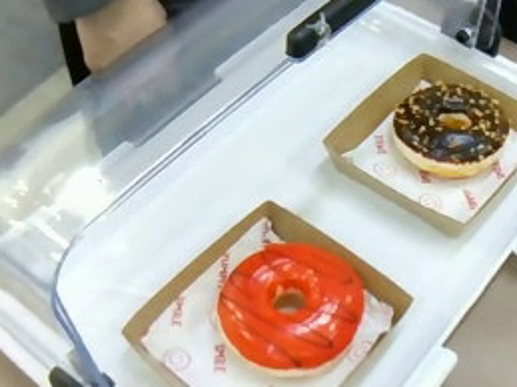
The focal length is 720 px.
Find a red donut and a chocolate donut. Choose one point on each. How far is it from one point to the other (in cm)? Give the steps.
Red donut: pixel (292, 304), depth ~ 46.7 cm
Chocolate donut: pixel (448, 126), depth ~ 56.3 cm
Gap in the image plane ~ 18.0 cm
Depth gap = 56.3 - 46.7 = 9.6 cm
Distance = sqrt(gap in the image plane**2 + depth gap**2) = sqrt(18.0**2 + 9.6**2) = 20.4 cm
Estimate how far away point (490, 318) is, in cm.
50.8
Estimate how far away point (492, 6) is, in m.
0.58
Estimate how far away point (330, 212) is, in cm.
53.3
